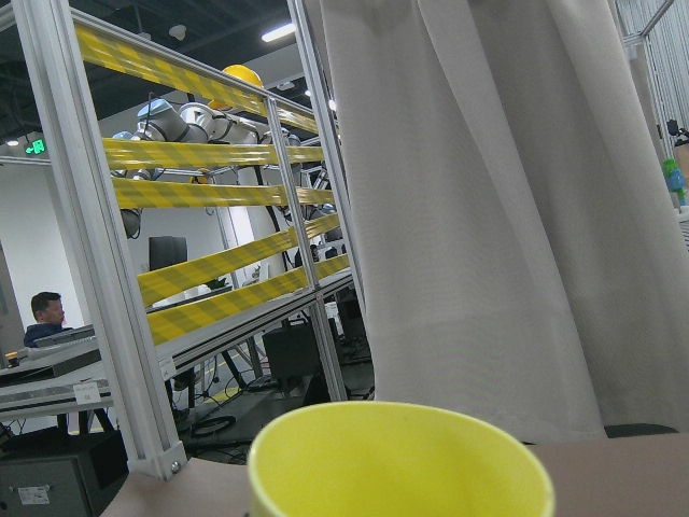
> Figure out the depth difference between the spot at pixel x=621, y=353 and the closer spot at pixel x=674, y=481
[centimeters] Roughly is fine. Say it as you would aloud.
Fifty-five centimetres
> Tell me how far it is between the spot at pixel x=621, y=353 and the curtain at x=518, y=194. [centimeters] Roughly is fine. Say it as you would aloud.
Thirty-two centimetres
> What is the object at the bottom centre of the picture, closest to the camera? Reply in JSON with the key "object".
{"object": "cup"}
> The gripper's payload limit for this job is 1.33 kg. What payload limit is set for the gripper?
1.33 kg
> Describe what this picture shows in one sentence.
An indoor workspace with a metal frame wrapped in striped tape, robot arms behind it, a person seated at the left, a large hanging curtain and a rounded container in the foreground.
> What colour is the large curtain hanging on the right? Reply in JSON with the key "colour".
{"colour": "grey"}
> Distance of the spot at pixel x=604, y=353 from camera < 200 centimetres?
Yes
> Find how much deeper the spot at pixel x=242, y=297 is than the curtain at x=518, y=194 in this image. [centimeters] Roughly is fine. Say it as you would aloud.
Ninety-eight centimetres
